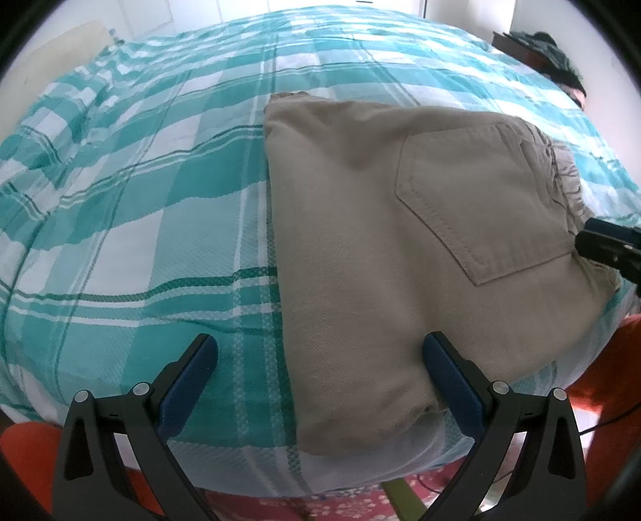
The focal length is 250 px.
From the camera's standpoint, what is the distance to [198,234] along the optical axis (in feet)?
0.527

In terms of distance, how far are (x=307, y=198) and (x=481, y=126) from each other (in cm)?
16.1

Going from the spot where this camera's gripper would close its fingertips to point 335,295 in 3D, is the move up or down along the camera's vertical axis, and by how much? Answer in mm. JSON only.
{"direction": "up", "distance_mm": 22}

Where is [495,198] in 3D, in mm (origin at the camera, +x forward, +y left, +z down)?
(124, -114, -42)

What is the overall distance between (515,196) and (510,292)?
6.9 centimetres

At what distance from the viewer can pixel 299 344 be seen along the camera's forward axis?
0.317 feet

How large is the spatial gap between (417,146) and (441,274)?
9.5 centimetres

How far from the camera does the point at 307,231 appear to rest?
0.120 metres

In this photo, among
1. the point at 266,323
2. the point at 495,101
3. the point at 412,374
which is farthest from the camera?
the point at 495,101

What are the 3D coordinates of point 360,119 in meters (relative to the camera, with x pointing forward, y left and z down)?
(0.159, -0.032, -0.107)

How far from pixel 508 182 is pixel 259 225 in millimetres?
178

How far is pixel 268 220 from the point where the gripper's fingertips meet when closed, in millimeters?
77

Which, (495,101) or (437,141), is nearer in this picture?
(437,141)

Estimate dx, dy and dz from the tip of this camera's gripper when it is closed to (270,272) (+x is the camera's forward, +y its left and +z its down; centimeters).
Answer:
(0.8, 2.6, -3.0)

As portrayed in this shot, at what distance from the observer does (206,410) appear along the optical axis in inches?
3.83

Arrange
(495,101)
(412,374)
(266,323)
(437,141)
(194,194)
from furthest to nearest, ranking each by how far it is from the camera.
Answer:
(495,101) → (194,194) → (437,141) → (266,323) → (412,374)

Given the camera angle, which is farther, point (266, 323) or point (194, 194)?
point (194, 194)

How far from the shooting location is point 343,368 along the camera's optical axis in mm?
90

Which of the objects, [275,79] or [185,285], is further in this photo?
[275,79]

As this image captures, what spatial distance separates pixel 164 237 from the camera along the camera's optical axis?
0.165 meters

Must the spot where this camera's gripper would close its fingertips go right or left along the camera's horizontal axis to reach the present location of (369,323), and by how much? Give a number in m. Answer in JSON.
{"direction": "right", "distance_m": 0.022}

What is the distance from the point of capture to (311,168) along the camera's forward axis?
0.471ft

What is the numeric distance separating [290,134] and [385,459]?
0.208 metres

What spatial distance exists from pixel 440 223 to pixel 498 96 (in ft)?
1.300

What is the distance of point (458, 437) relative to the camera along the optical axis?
0.090m

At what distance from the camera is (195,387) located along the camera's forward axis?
0.269 feet

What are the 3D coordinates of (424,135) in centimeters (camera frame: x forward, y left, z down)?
(15.1, -7.9, -9.4)
